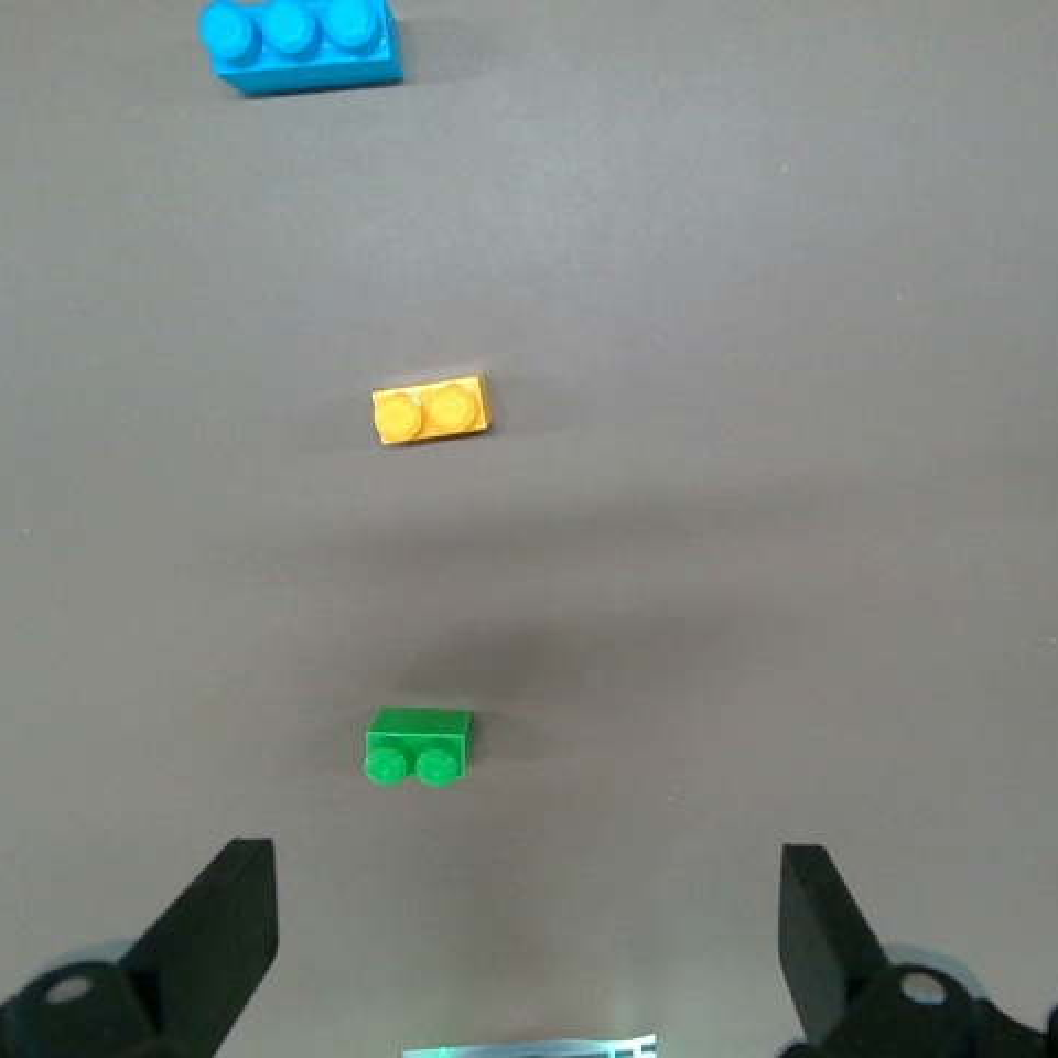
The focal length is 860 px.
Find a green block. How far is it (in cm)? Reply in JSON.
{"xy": [426, 743], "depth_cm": 53.7}
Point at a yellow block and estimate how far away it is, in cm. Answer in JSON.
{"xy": [435, 408], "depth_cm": 48.7}
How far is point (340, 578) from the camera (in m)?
0.55
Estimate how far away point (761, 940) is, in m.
0.63
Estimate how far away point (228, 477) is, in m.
0.53
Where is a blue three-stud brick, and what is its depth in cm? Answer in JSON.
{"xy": [283, 45], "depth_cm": 43.3}
